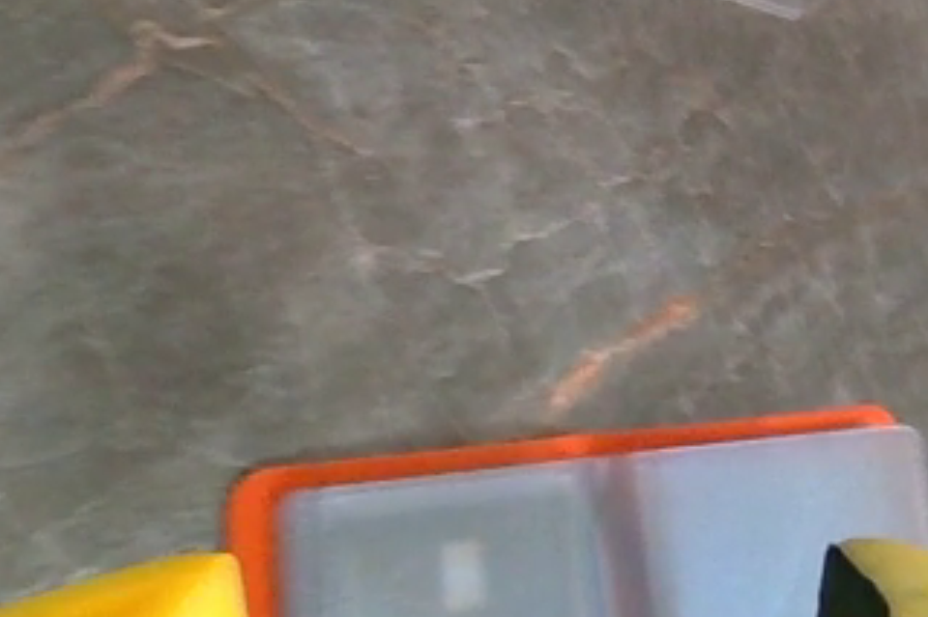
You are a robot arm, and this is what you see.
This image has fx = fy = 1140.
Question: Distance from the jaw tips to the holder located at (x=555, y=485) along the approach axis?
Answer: 0.095 meters more.

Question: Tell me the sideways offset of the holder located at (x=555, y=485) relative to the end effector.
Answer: Roughly 0.005 meters right.

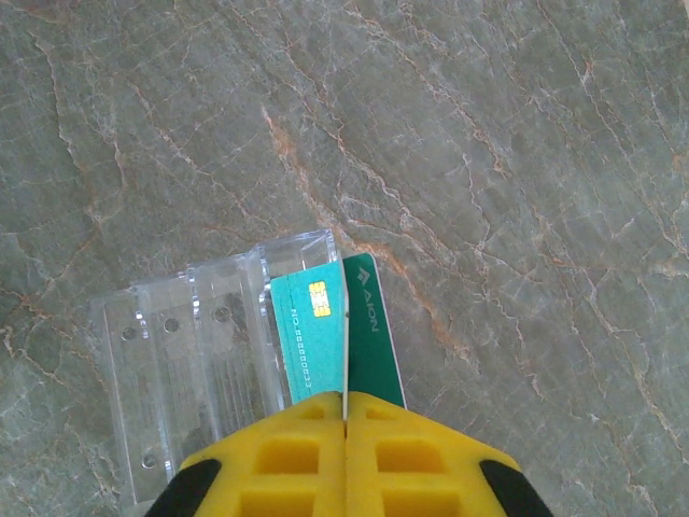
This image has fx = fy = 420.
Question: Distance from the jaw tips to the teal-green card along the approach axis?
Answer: 0.039 meters more.

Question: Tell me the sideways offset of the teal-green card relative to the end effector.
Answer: Roughly 0.013 meters left.

